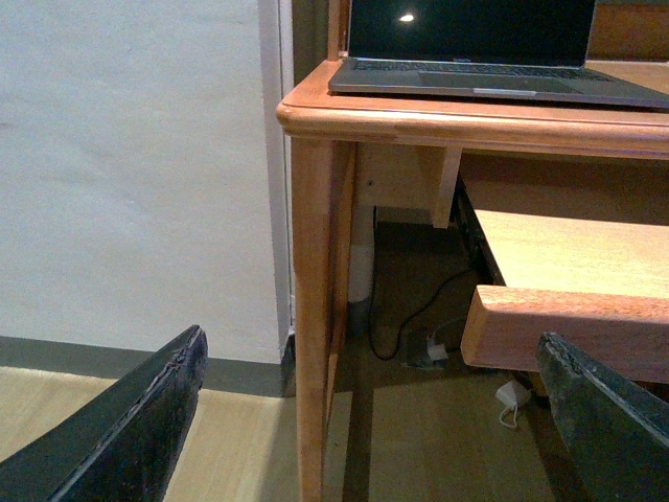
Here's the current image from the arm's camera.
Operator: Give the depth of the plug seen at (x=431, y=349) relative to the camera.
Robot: 109.2cm
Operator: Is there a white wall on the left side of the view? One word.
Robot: Yes
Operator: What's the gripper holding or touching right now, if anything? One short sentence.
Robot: The gripper isn't holding or touching anything.
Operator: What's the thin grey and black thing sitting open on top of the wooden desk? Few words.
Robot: An open laptop
